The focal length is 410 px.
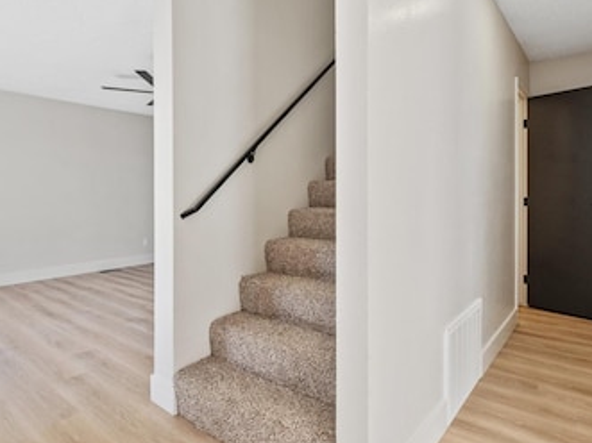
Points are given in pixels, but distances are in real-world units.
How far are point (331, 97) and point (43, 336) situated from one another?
9.47 feet

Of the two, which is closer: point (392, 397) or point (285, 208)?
point (392, 397)

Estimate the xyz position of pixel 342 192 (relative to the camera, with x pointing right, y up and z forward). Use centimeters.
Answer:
(13, 10, 138)

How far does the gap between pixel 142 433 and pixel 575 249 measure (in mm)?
3803

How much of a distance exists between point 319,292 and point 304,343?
283 mm

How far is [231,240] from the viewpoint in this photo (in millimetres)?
2266

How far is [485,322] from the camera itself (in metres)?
2.75

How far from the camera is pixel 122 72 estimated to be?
13.4ft

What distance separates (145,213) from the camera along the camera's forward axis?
6232mm

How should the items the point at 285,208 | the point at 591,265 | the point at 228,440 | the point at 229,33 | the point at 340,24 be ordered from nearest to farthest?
the point at 340,24, the point at 228,440, the point at 229,33, the point at 285,208, the point at 591,265

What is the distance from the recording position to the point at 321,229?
2.58m

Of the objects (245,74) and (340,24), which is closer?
(340,24)

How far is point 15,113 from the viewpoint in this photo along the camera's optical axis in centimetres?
453

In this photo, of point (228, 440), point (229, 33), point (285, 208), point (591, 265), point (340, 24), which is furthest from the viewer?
point (591, 265)

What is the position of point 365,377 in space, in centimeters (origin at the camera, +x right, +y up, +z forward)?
(19, -48, 136)

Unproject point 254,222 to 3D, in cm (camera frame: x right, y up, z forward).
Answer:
(-28, 0, 243)

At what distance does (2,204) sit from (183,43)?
408 centimetres

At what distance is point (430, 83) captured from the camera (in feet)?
5.93

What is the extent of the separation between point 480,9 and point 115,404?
3022mm

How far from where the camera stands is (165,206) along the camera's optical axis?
75.9 inches

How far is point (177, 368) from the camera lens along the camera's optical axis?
1986mm

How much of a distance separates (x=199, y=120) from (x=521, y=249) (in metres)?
3.44

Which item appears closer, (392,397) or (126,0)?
(392,397)
